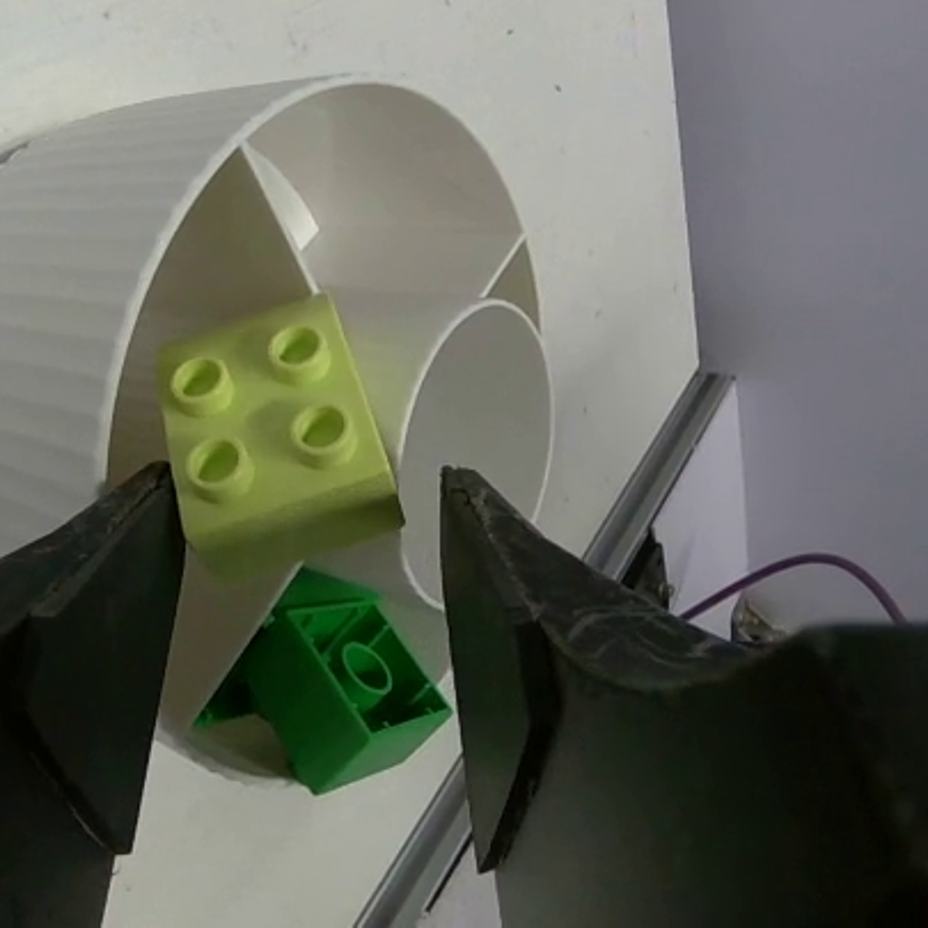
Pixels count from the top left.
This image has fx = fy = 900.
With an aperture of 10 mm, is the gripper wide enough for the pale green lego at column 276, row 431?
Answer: no
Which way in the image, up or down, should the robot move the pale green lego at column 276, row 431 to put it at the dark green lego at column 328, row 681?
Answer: down
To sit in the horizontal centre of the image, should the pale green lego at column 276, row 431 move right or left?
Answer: right
